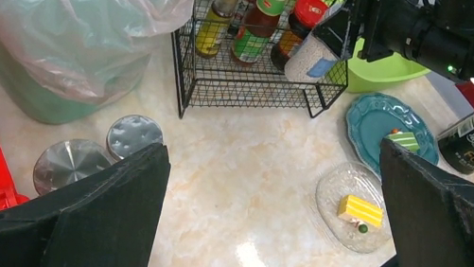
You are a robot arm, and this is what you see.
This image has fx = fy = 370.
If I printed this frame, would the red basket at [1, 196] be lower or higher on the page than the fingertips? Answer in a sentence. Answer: The red basket at [1, 196] is lower in the frame.
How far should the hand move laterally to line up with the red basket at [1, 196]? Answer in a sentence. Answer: Laterally, the red basket lies away from the gripper tips by 17.9 cm left.
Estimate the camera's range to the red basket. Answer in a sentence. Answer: From the viewpoint of this photo, the red basket is 24.2 cm away.
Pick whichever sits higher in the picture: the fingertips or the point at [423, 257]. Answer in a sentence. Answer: In the picture, the fingertips appear higher than the point at [423, 257].
